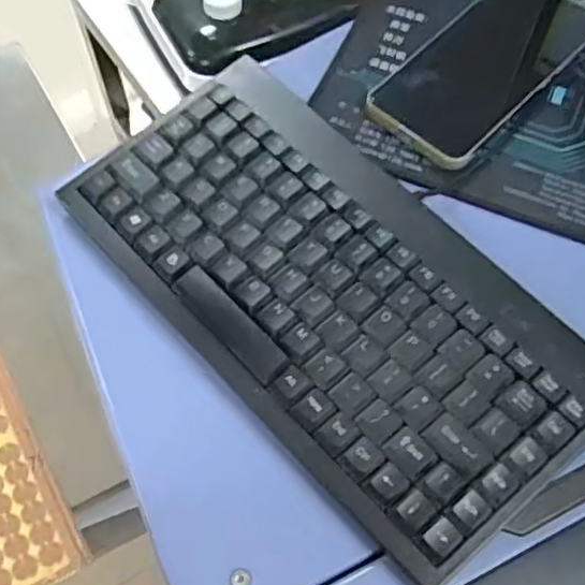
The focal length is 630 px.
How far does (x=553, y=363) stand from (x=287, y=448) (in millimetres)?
138

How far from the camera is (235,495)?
295mm

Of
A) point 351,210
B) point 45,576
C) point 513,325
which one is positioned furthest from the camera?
point 45,576

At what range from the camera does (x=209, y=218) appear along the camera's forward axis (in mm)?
359

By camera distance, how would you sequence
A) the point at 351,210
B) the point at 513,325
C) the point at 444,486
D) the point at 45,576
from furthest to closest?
the point at 45,576 > the point at 351,210 > the point at 513,325 > the point at 444,486

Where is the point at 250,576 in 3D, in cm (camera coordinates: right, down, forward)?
(-2.0, 13.6, 27.9)

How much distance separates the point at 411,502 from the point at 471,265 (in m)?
0.133

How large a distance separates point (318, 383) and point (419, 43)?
261 mm

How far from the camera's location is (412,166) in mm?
408

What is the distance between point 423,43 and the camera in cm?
45.6

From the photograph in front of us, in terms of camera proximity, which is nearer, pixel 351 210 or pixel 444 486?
pixel 444 486

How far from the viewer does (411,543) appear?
0.275 m

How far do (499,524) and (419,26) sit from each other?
1.107 feet

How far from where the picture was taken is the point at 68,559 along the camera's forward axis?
53.2 centimetres

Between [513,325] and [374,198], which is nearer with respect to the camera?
[513,325]

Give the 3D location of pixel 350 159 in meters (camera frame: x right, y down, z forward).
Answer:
(0.032, -0.071, 0.377)

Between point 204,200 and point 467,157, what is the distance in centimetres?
16.3

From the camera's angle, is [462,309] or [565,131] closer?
[462,309]

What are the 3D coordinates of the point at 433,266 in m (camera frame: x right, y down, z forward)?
(0.073, -0.011, 0.342)

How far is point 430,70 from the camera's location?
0.437 metres

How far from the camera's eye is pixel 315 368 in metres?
0.315

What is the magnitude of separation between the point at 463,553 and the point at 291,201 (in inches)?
8.09

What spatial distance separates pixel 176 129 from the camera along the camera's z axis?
15.25 inches
